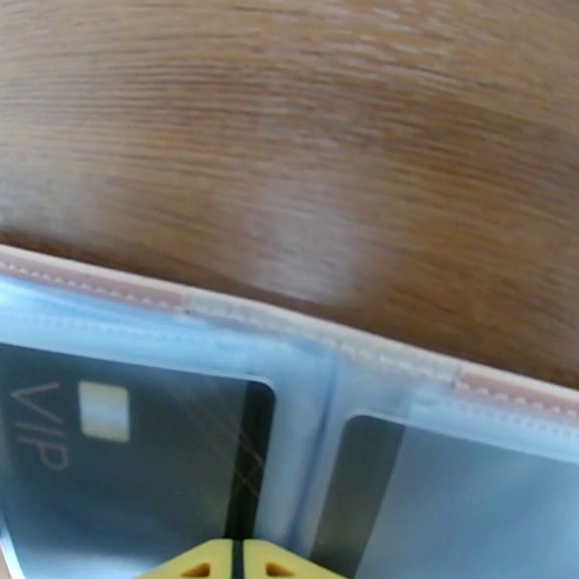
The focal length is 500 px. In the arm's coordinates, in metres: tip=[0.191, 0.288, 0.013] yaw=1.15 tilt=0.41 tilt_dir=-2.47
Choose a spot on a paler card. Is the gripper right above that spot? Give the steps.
Paler card: pixel (498, 520)
Going straight down, the gripper lands at: (268, 537)
Gap right in the picture ~ 0.042 m
Gap up in the picture ~ 0.018 m
Picture right, in the arm's axes = (cos(yaw), sin(yaw)) = (cos(1.15), sin(1.15)) = (0.408, 0.913)
Picture up, in the arm's axes = (-sin(yaw), cos(yaw)) = (-0.913, 0.408)
Move = gap right * picture right + gap up * picture up = 0.042 * (0.408, 0.913) + 0.018 * (-0.913, 0.408) = (0.001, 0.046) m
New position = tip + move = (0.191, 0.288) + (0.001, 0.046) = (0.192, 0.334) m
Length of the move = sqrt(0.001**2 + 0.046**2) = 0.046 m
Lined up (within 0.02 m)? 0.046 >= 0.02, so no
